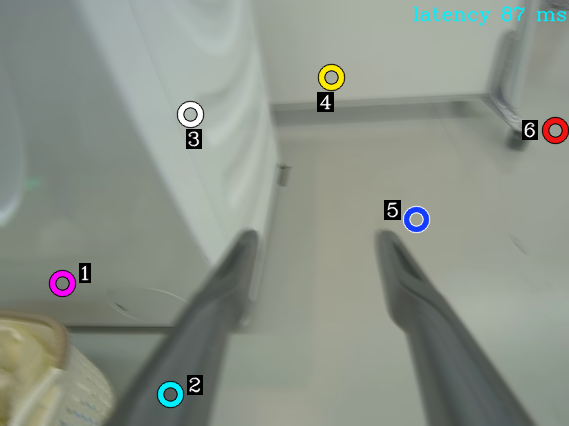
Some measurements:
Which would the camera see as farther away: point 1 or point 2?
Point 1 lies farther out.
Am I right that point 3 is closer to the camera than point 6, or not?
Yes
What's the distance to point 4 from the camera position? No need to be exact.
Approximately 816 mm.
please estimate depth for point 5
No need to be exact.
Around 567 mm.
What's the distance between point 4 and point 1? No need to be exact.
approx 741 mm
